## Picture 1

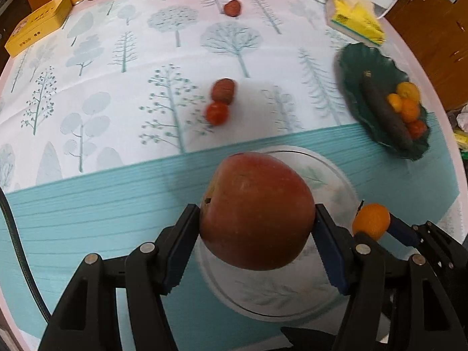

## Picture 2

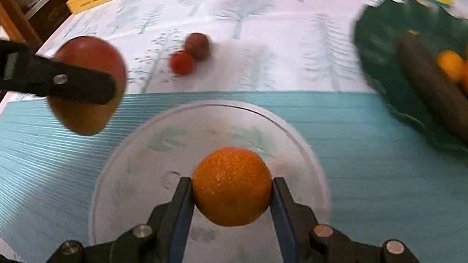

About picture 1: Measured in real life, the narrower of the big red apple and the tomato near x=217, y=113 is the tomato.
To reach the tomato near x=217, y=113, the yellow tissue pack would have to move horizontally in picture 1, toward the left.
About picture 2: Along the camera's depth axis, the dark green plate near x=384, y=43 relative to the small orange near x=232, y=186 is farther.
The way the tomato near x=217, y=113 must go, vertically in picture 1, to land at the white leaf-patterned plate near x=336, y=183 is down.
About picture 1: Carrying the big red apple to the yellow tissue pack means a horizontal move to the right in the frame.
